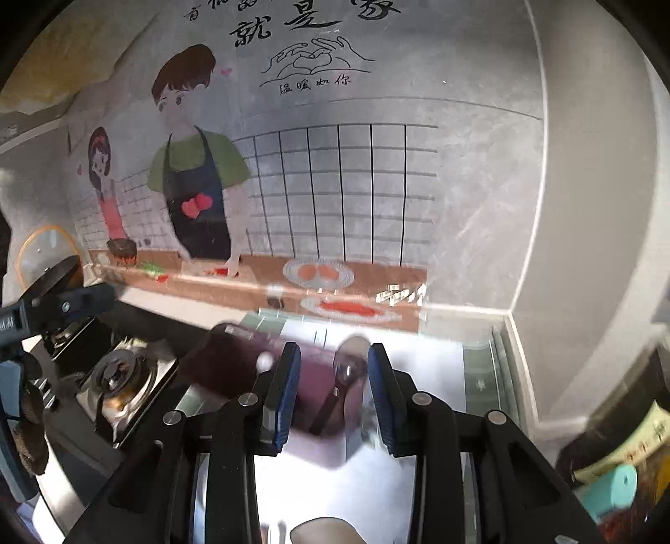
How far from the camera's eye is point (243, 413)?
70 mm

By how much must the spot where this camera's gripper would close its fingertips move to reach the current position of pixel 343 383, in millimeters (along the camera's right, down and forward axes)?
(7, 54, 95)

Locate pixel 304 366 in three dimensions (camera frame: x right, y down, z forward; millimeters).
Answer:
(-29, 82, 249)

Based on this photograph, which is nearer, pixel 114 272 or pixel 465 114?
pixel 465 114

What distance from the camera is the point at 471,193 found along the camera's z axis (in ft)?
0.894

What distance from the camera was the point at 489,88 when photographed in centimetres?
19.2

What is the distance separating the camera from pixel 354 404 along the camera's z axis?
0.200 m

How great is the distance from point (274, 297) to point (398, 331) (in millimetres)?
220

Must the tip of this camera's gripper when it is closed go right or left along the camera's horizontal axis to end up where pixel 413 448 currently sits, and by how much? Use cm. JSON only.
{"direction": "right", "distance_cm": 2.4}

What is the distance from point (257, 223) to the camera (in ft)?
1.273

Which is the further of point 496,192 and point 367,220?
point 367,220

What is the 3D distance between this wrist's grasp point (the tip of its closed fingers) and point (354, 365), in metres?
0.106

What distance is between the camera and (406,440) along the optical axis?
6.6 centimetres

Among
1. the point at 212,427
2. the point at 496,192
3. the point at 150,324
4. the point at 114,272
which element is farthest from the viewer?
the point at 114,272

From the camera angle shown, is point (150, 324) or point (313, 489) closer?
point (313, 489)

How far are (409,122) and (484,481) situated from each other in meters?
0.321

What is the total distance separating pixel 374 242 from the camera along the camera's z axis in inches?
13.79

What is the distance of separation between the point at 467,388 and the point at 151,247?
27.52 inches

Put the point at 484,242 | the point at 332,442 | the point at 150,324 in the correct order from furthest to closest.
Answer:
the point at 150,324 → the point at 484,242 → the point at 332,442

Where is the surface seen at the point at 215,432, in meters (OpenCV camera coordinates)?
(-0.034, 0.043, 0.060)

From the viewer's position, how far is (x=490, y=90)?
19.2cm

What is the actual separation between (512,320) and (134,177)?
78.0 cm

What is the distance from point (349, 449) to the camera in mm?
254

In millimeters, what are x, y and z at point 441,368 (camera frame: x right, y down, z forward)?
(157, 122, 339)

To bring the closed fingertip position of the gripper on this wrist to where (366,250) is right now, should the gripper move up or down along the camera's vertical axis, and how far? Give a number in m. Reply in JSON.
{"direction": "up", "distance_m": 0.084}

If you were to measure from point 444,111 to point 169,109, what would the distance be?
0.439 metres

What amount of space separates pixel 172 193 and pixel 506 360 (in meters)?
0.624
